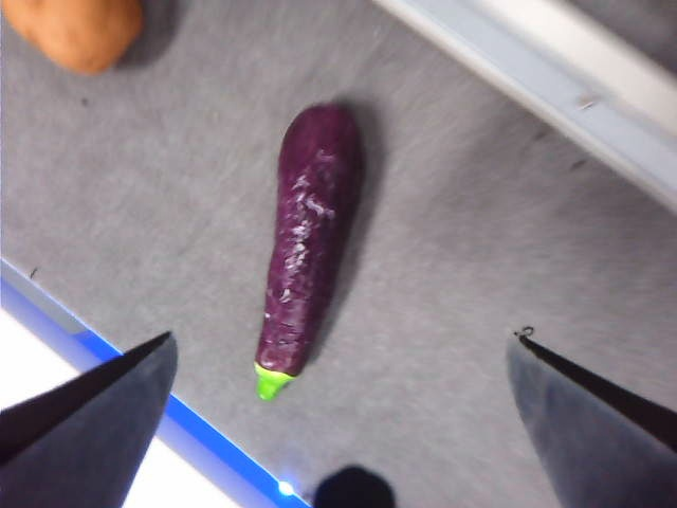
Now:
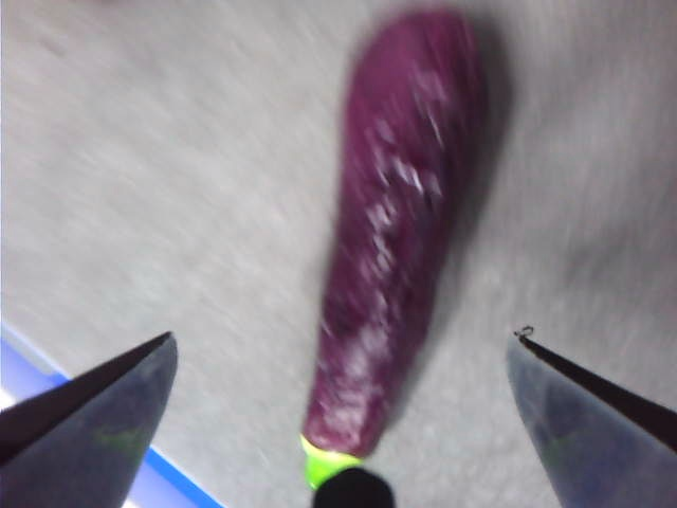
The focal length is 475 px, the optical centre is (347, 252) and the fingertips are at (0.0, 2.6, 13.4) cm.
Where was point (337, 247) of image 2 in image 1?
[276, 247]
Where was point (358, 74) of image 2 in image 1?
[286, 142]
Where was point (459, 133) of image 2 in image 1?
[346, 186]
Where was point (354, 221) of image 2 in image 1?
[286, 233]
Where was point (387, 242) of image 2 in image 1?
[305, 247]
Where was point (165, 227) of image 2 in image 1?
[165, 228]
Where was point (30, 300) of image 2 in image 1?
[65, 274]
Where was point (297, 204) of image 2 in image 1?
[254, 216]
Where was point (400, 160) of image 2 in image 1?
[312, 200]
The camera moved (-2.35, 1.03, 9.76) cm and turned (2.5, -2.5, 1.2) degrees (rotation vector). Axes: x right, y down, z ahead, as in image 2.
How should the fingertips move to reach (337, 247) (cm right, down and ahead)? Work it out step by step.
Same point in image 1: (276, 247)
Lens distortion: small
Without the rotation = (276, 247) rotated by (-2.5, 2.5, -1.2) degrees = (297, 269)
Parallax in x = 297 - 337 = -40 px
Pixels from centre = 297 - 347 = -50 px
Depth = (focal length · move right - pixels from centre · move ahead) / parallax = (475 · (-2.35) - (-50) · 9.76) / (-40) = (-1116.25 - (-488)) / (-40) = -628.25 / (-40) = 15.7 cm
Right of the camera = (x - centre x) · depth / focal length = (337 - 347) · 15.7 / 475 = -0.3 cm
Down from the camera = (y - centre y) · depth / focal length = (247 - 252) · 15.7 / 475 = -0.2 cm
From the fingertips = (right, down, depth) - fingertips = (-0.3, -0.2, 15.7) - (0.0, 2.6, 13.4) = (-0.3, -2.8, 2.3) cm
Between the fingers? no
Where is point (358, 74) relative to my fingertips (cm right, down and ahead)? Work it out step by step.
Same point in image 1: (286, 142)
Lens distortion: small
Without the rotation = (286, 142) rotated by (-2.5, 2.5, -1.2) degrees = (305, 165)
Parallax in y = 165 - 74 = 91 px
Pixels from centre = 165 - 252 = -87 px
Depth = (focal length · move down - pixels from centre · move ahead) / parallax = (475 · 1.03 - (-87) · 9.76) / 91 = (489.25 - (-849.12)) / 91 = 1338.37 / 91 = 14.7 cm
Right of the camera = (x - centre x) · depth / focal length = (358 - 347) · 14.7 / 475 = 0.3 cm
Down from the camera = (y - centre y) · depth / focal length = (74 - 252) · 14.7 / 475 = -5.5 cm
From the fingertips = (right, down, depth) - fingertips = (0.3, -5.5, 14.7) - (0.0, 2.6, 13.4) = (0.3, -8.1, 1.3) cm
Between the fingers? no
